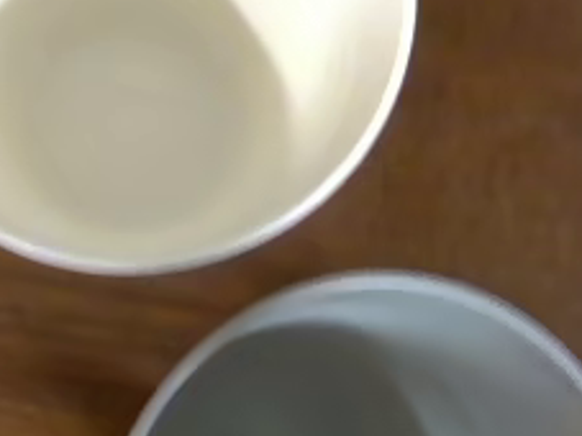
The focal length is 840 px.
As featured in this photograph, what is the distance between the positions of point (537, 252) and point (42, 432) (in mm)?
126

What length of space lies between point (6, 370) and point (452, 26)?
0.136 metres

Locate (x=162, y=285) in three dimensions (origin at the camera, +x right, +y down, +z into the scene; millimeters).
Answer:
(-30, 16, 192)

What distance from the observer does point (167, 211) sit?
19.1 centimetres

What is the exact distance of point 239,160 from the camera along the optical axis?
19.4 cm

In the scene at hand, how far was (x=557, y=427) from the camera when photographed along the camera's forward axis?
4.97 inches

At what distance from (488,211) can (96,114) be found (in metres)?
0.097

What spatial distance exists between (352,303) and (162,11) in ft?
0.333

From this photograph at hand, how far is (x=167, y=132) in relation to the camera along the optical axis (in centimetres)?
19.3

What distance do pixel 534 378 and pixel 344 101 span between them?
49 mm

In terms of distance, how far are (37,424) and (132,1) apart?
10.0 centimetres

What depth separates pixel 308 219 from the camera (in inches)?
7.90

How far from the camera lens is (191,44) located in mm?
196

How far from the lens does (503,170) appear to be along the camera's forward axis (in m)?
0.212

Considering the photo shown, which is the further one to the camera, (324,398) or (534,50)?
(534,50)

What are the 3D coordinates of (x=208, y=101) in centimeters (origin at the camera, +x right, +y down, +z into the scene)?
(-2.0, -2.7, 19.5)

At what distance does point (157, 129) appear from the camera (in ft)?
0.632

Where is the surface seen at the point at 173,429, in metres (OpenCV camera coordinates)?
(-0.027, 0.048, 0.186)

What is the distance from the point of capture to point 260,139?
0.195 m
